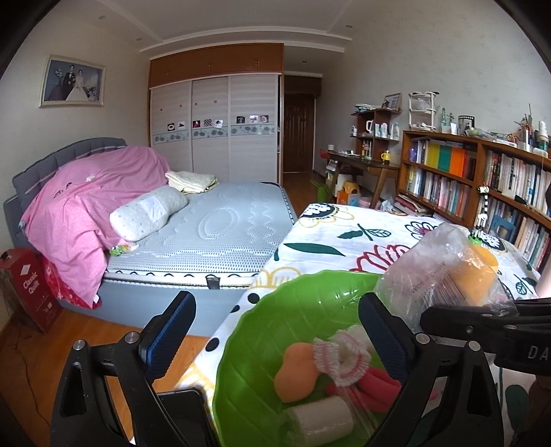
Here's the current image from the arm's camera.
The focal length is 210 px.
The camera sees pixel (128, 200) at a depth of 1.1 metres.
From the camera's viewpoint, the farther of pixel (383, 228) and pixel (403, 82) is pixel (403, 82).
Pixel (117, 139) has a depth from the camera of 1.9 metres.
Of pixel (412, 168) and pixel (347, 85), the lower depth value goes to pixel (412, 168).
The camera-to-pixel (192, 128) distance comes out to 3.0 metres.
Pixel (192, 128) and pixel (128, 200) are 2.5 metres apart.
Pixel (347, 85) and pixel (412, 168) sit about 2.3 metres from each other.
